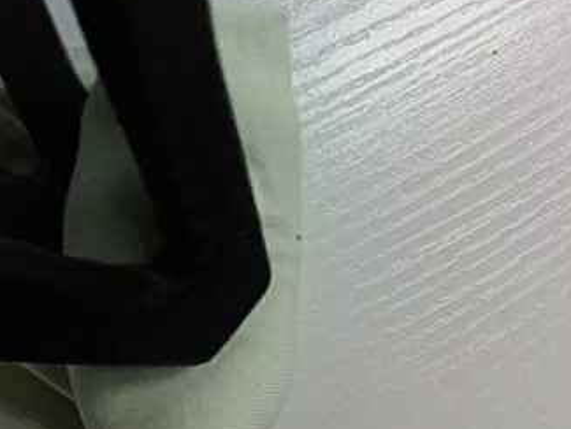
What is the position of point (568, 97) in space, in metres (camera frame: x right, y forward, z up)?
(0.058, 0.112, 0.022)

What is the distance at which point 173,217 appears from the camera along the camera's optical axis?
6.0cm

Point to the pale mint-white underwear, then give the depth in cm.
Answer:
(199,419), 7.5 cm

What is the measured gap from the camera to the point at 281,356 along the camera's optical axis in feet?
0.295

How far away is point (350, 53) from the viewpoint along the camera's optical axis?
0.354 feet

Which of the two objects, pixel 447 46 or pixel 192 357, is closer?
pixel 192 357

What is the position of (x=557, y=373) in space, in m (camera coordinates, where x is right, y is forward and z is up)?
(0.057, 0.114, -0.034)

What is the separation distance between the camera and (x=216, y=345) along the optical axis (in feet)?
0.247

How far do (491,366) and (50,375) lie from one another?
8.4 cm

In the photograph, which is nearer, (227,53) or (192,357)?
(192,357)

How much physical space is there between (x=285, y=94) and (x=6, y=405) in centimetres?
7.9

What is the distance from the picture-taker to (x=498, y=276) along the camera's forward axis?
112 mm

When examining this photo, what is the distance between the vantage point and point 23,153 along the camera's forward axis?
100 millimetres

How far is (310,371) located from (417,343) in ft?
0.068

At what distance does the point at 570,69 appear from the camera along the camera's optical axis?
0.112 metres

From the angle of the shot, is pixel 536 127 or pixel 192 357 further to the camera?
pixel 536 127

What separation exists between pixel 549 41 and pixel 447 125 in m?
0.030

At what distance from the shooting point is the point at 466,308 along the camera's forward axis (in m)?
0.112
